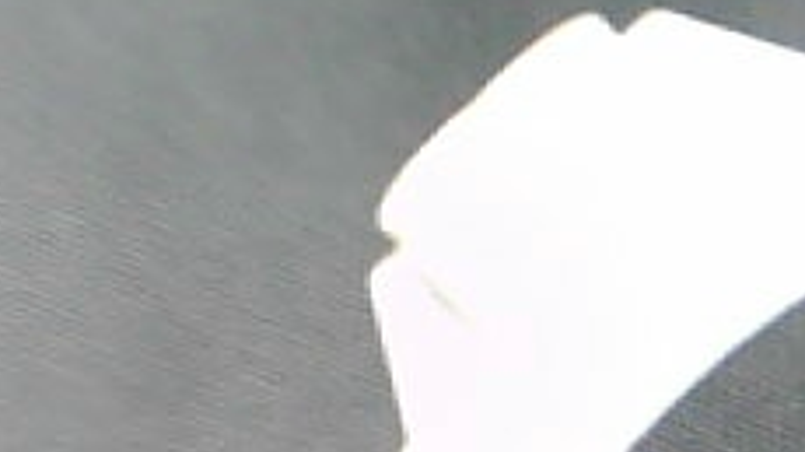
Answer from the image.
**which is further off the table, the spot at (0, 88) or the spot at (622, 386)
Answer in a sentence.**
The one that's higher is the spot at (622, 386).

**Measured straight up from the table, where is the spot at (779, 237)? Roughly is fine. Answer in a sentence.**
Measured up from the table, the spot at (779, 237) is at 19 centimetres.

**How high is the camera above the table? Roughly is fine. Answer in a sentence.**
The lens's height over the table is 29 centimetres.

